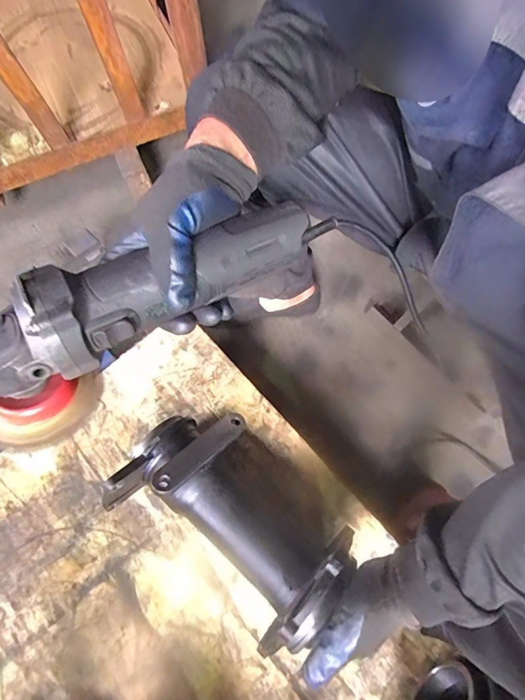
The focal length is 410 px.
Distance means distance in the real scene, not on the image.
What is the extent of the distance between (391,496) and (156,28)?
110.7 cm

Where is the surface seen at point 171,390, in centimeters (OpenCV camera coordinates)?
(-14.4, 6.4, 64.4)

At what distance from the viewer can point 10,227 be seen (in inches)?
33.62

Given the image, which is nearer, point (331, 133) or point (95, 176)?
point (331, 133)

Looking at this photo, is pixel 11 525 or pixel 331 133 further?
pixel 11 525

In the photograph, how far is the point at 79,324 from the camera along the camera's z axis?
0.27m

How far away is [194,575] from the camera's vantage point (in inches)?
22.43

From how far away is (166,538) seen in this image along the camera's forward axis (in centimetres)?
57.5

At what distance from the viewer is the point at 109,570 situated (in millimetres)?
558

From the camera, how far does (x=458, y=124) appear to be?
0.27 m

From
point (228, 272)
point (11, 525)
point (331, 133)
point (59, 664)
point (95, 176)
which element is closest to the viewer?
point (228, 272)

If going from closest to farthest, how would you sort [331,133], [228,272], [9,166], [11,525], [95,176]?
[228,272] → [331,133] → [11,525] → [9,166] → [95,176]

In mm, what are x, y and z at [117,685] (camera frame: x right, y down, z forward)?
(-188, 435, 529)

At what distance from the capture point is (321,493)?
603 millimetres

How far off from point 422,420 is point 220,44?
1115mm

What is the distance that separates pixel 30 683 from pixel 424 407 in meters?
0.74

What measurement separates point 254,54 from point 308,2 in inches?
2.40

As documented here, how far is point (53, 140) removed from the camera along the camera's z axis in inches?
29.46

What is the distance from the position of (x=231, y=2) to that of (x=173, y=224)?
1.22 metres

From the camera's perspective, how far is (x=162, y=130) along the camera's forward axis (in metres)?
0.80

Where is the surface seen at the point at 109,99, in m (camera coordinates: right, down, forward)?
(-0.301, -0.494, 0.803)

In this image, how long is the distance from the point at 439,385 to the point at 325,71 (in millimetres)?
607

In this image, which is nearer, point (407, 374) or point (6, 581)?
point (6, 581)
